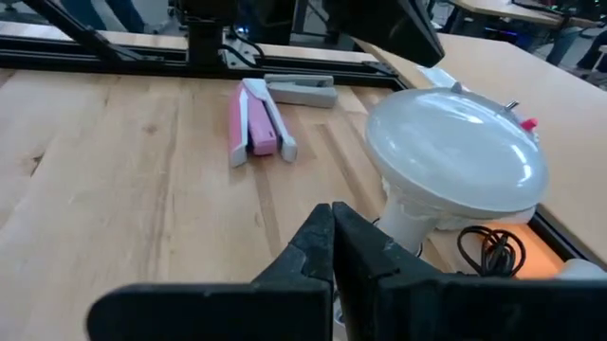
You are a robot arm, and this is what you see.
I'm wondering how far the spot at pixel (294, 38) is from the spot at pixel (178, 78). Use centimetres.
I'd say 264.4 centimetres.
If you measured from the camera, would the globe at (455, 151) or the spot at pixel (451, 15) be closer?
The globe at (455, 151), I think.
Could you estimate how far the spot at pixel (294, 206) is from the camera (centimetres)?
It's 33.3 centimetres away.
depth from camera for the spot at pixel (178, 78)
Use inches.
19.9 inches, roughly.
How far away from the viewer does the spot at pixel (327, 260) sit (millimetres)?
The spot at pixel (327, 260) sits about 66 millimetres away.
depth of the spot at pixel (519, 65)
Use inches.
I'd estimate 38.8 inches.
